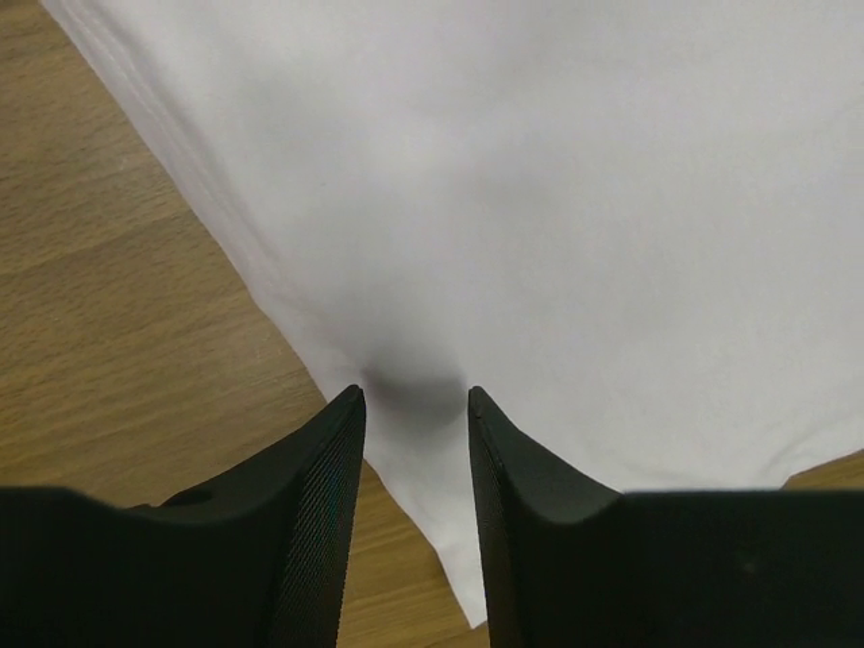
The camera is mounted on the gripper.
Which direction, left or right, aligns the end effector with the white cloth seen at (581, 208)?
=> right
With 2.7 centimetres more along my pointing direction, would I still be short of the white cloth?
=> yes
